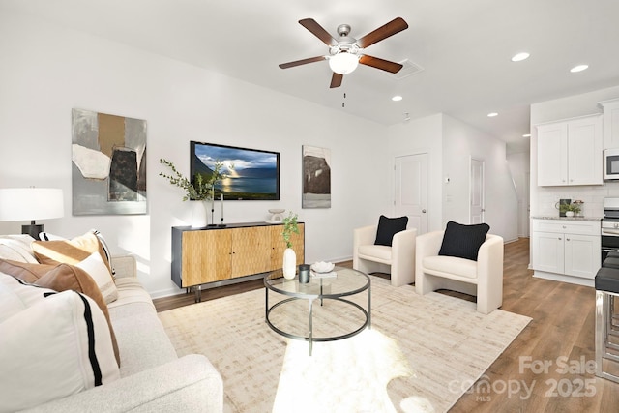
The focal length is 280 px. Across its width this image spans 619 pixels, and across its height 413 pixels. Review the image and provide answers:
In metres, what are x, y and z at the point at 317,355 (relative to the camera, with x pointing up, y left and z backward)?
(-1.05, -0.06, -1.99)

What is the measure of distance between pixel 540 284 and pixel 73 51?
606 centimetres

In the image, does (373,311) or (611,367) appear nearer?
(611,367)

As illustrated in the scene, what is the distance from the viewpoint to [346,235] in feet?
17.3

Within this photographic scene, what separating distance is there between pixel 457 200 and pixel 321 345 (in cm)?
460

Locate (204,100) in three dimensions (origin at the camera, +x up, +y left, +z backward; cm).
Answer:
(134, 132, -356)

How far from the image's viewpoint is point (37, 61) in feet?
8.50

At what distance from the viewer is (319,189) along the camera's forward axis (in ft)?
15.8

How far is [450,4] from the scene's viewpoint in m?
2.34

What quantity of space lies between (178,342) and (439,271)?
2.63 meters

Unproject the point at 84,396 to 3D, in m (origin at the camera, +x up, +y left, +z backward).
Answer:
(-0.46, 0.54, -0.68)

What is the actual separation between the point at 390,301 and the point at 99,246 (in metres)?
2.68

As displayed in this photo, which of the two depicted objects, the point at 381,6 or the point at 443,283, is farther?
the point at 443,283

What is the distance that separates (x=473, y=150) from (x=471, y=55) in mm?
3423

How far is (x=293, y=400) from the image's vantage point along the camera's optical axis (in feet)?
5.09

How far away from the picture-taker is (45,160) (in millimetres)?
2623

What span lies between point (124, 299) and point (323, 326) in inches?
59.3

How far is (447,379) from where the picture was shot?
5.72 feet

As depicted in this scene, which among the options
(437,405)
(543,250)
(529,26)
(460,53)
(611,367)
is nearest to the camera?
(437,405)

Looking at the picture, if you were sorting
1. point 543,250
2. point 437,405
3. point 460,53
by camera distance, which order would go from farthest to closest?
1. point 543,250
2. point 460,53
3. point 437,405

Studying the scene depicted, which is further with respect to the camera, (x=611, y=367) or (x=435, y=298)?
(x=435, y=298)

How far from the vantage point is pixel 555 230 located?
4086 millimetres

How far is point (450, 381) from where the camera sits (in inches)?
67.9
